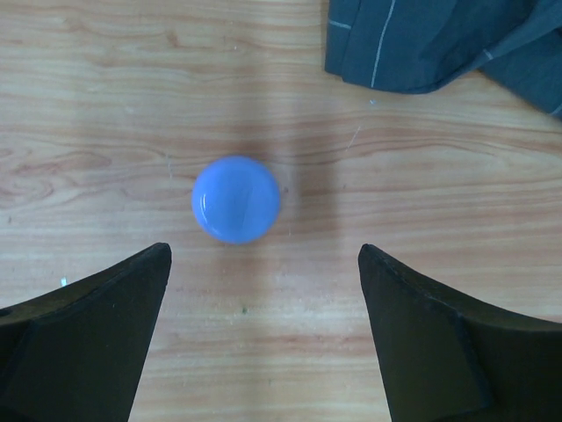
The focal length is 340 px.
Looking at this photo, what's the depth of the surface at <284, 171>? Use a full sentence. The distance from the camera to the surface at <284, 171> comes out to 20.6 centimetres.
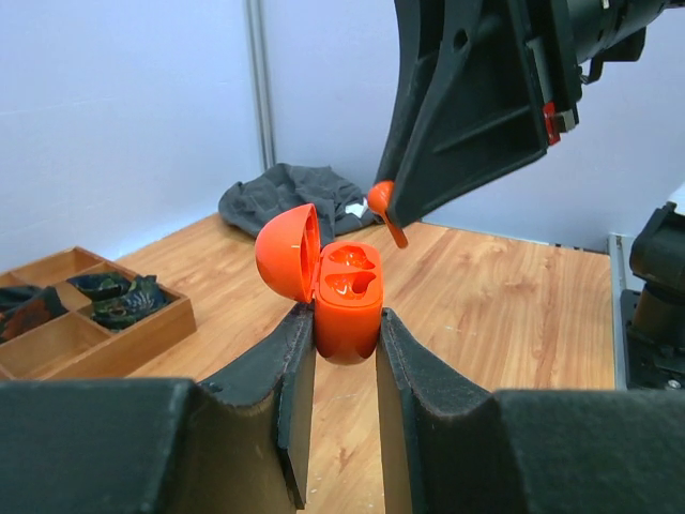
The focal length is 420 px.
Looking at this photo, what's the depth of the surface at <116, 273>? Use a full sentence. The distance from the camera to the surface at <116, 273> comes out to 47.5 centimetres.
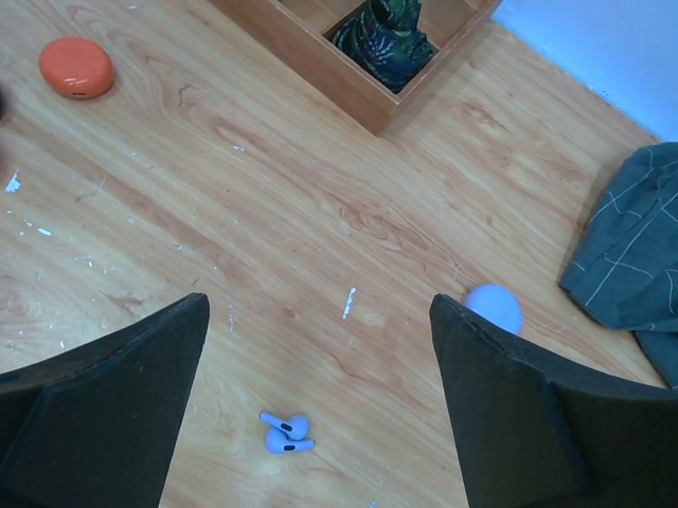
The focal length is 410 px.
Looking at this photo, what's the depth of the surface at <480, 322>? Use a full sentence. The distance from the camera to the surface at <480, 322> comes out to 11.5 centimetres.
